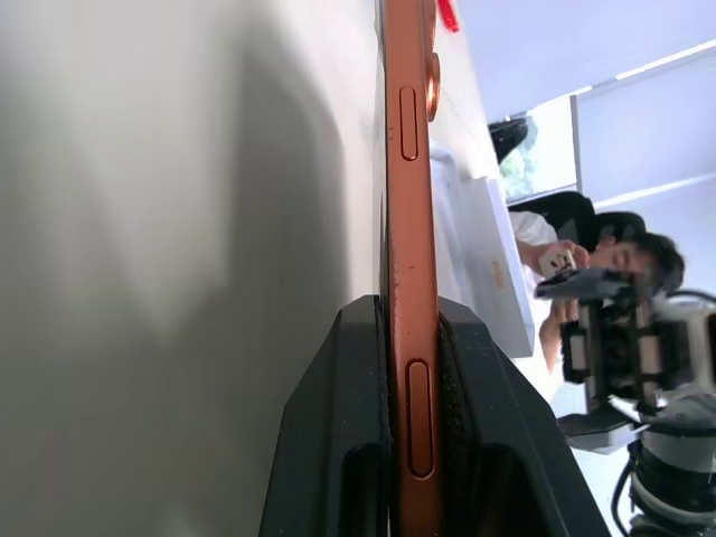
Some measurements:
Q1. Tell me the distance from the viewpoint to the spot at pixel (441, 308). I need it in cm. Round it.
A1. 8 cm.

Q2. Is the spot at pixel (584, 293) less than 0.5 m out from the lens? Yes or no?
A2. Yes.

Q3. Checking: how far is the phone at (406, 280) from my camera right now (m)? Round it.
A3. 0.07 m.

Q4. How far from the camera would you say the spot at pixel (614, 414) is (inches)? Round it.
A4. 9 in.

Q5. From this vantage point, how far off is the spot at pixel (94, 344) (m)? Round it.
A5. 0.08 m.

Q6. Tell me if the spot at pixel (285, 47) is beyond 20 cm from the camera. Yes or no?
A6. No.

